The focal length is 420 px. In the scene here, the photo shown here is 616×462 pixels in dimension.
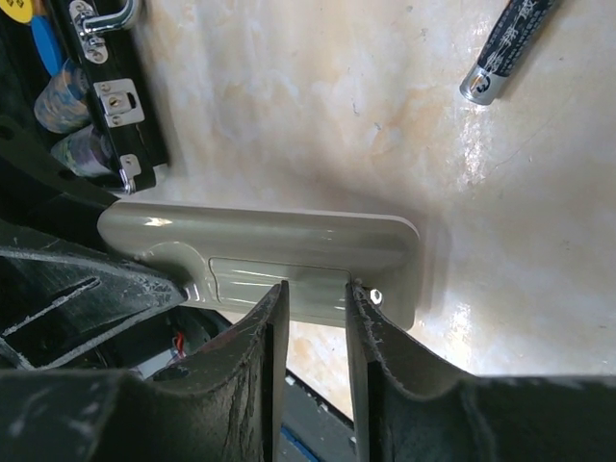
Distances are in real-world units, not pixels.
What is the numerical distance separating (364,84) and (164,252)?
100 millimetres

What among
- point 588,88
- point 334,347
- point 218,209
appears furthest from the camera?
point 334,347

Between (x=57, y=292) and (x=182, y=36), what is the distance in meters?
0.15

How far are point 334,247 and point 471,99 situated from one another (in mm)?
65

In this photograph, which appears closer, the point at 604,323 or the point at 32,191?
the point at 604,323

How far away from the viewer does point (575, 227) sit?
4.32 inches

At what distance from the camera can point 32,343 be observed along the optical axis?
7.30 inches

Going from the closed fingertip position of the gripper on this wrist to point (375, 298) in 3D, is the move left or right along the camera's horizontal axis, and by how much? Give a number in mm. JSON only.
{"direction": "right", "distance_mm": 21}

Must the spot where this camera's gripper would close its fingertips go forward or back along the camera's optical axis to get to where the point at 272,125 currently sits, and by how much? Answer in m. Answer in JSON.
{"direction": "forward", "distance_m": 0.052}

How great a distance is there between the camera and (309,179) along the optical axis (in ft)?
0.63

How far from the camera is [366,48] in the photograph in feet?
0.47

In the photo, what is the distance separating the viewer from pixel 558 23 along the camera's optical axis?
9.7 centimetres

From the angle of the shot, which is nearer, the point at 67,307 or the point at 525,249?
the point at 525,249

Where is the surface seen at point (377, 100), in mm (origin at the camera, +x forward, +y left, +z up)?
(147, -25, 46)

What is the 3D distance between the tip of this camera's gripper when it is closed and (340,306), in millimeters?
13

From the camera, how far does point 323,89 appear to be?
0.545ft

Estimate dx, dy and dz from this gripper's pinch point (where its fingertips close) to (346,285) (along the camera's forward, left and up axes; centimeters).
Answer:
(0.2, -1.0, 0.2)

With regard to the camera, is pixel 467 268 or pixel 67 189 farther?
pixel 67 189

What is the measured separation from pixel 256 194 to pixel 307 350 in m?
0.10

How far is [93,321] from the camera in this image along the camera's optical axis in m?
0.19

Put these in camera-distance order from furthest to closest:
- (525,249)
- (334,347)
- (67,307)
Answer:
1. (334,347)
2. (67,307)
3. (525,249)

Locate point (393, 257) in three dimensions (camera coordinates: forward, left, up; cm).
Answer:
(14.2, -2.9, -0.9)

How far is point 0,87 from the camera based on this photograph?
16.89 inches

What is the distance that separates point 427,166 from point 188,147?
0.622 ft

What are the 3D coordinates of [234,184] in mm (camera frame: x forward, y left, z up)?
(250, 43, 28)

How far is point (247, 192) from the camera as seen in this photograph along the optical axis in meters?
0.24

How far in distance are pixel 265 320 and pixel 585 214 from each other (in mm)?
89
